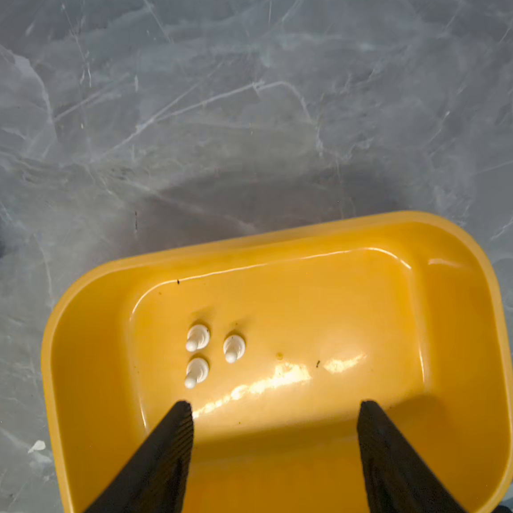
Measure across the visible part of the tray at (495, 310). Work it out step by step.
Actual size ~ 24.6 cm
Edges: (42, 366), (511, 366)
Size in the image = 511 - 42 = 469 px
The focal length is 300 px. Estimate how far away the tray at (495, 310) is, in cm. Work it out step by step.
Distance from the camera = focal length * actual size / size in the image = 300 * 24.6 / 469 = 15.7 cm
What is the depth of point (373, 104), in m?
0.22
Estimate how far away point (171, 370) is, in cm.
21.8
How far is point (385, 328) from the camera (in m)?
0.22
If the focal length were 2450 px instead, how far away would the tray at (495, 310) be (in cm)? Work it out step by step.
Distance from the camera = focal length * actual size / size in the image = 2450 * 24.6 / 469 = 128.5 cm
